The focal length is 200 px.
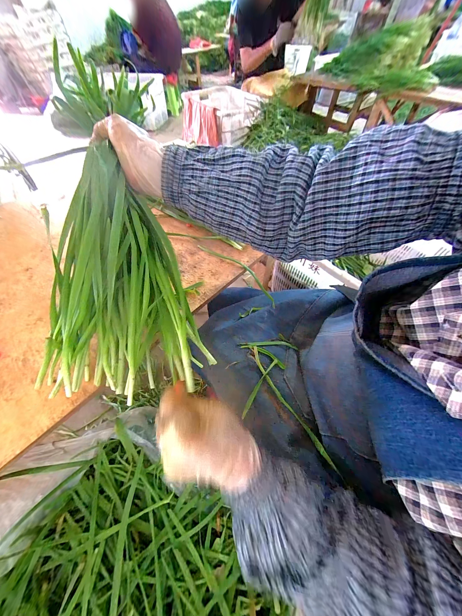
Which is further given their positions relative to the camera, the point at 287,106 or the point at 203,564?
the point at 287,106

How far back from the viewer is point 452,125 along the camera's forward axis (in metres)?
0.99

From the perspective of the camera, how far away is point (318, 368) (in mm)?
316

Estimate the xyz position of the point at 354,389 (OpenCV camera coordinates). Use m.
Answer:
(0.163, 0.108, 0.266)

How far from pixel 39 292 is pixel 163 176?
313mm

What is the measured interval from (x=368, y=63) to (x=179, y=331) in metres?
2.15

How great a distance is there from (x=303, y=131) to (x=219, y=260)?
1710 millimetres

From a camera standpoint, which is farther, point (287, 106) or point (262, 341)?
point (287, 106)

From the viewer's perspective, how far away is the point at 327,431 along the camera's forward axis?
0.937 feet

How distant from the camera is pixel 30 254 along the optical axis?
410mm

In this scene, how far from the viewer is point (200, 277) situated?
38.0 centimetres

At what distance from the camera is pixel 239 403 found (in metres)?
0.33

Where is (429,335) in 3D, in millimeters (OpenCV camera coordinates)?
(177, 24, 179)

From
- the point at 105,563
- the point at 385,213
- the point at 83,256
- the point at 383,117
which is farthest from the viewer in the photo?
the point at 383,117

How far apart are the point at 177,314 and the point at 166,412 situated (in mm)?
103

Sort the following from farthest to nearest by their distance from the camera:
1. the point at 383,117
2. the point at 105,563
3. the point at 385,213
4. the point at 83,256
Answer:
the point at 383,117 → the point at 105,563 → the point at 83,256 → the point at 385,213

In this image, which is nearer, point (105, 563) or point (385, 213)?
point (385, 213)

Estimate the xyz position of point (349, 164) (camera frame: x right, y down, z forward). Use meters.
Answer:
(0.111, -0.135, 0.189)

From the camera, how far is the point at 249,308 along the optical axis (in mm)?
443

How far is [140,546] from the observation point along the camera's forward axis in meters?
0.29

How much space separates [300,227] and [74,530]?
520 mm

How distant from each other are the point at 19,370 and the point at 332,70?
2514 millimetres

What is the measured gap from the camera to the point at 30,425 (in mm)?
249
